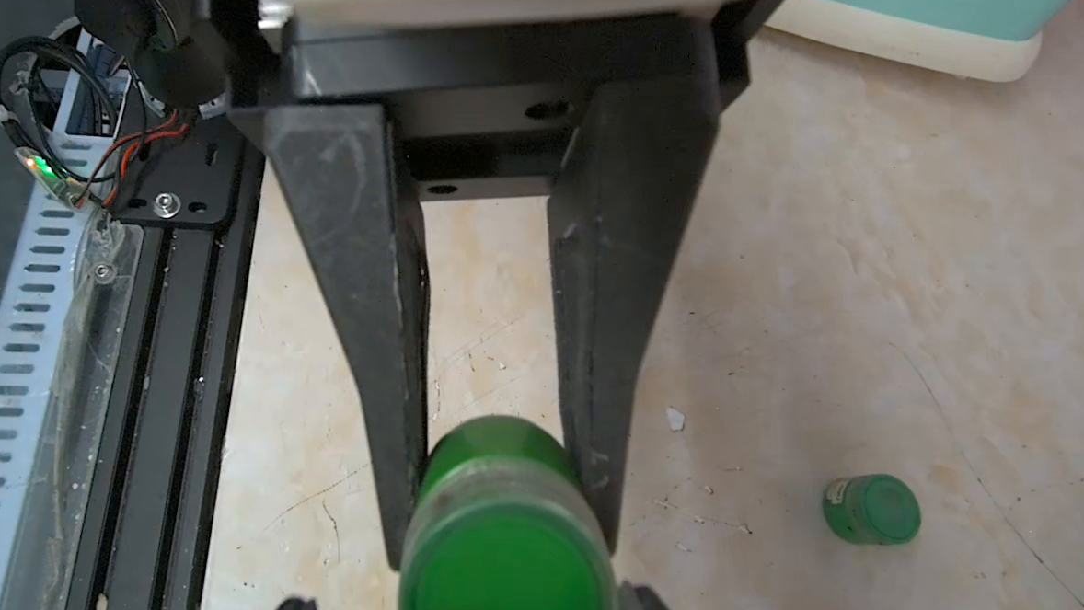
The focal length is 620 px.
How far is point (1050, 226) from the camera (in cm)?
44.9
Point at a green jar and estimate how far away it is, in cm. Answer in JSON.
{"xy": [505, 583], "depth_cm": 9.1}
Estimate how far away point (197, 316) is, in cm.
36.3
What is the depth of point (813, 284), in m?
0.412
